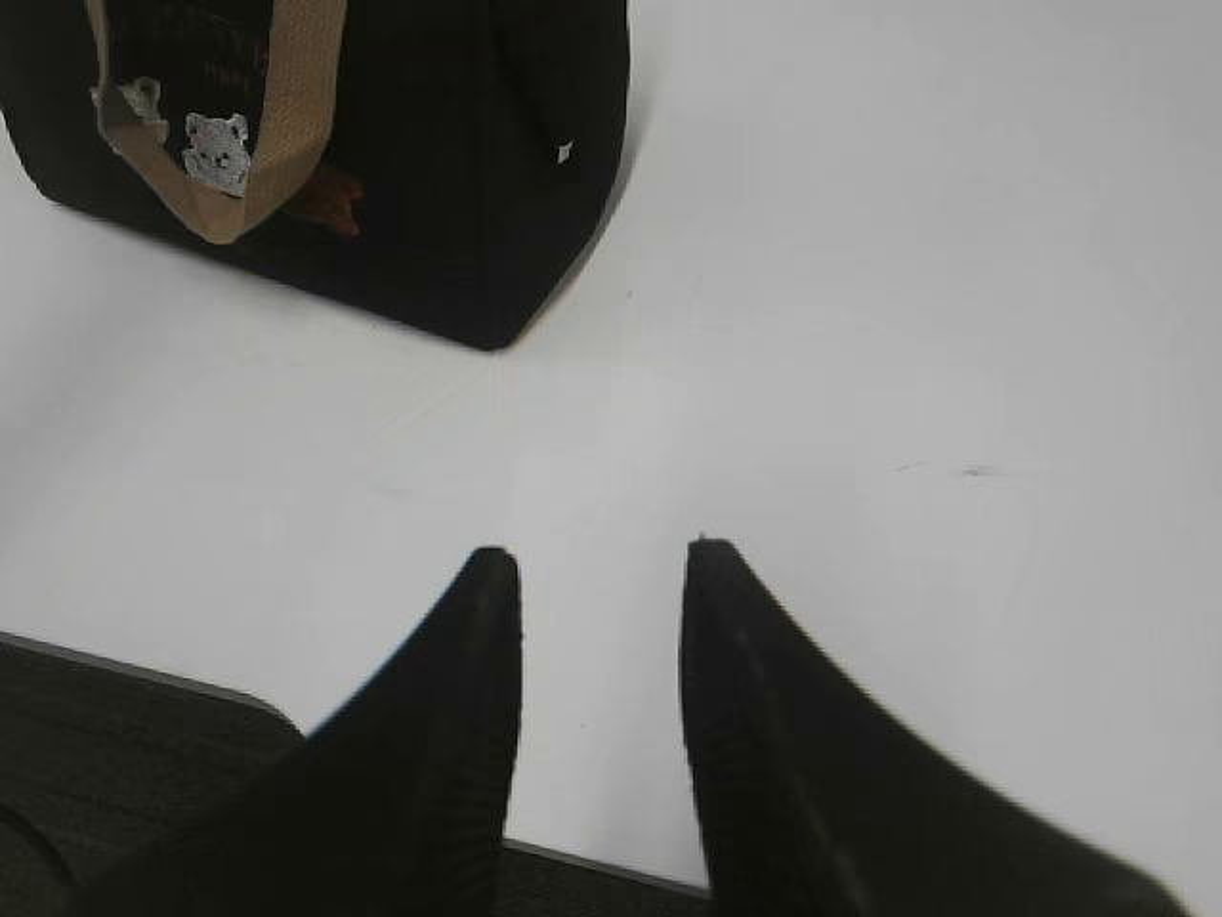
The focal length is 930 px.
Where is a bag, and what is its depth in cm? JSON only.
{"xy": [401, 161], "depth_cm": 35.2}
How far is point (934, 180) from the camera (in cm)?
48.0
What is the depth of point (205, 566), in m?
0.357
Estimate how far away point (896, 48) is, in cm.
54.1
